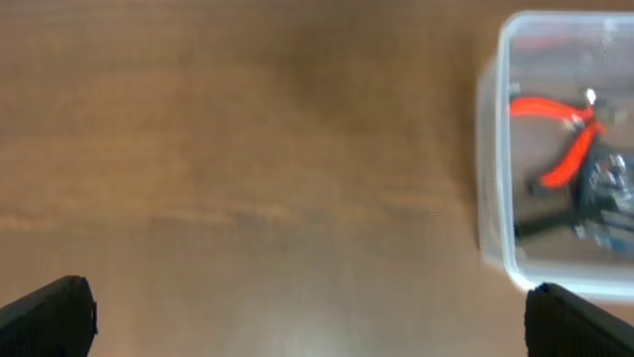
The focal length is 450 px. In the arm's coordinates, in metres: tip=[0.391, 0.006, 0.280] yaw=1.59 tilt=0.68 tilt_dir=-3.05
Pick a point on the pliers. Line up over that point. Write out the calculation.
Pliers: at (586, 118)
Spot straight below the gripper: (328, 261)
Error right in the picture ≈ 0.222 m
Error up in the picture ≈ 0.123 m
Picture right, in the arm's axes = (cos(yaw), sin(yaw)) = (cos(1.59), sin(1.59)) = (-0.019, 1.000)
Picture up, in the arm's axes = (-sin(yaw), cos(yaw)) = (-1.000, -0.019)
Move = error right · picture right + error up · picture up = 0.222 · (-0.019, 1.000) + 0.123 · (-1.000, -0.019) = (-0.127, 0.220) m
Target = tip + move = (0.391, 0.006) + (-0.127, 0.220) = (0.264, 0.226) m
Distance to move = √((-0.127)² + 0.220²) = 0.254 m
Lined up before the move (within 0.02 m)? 0.254 ≥ 0.02, so no
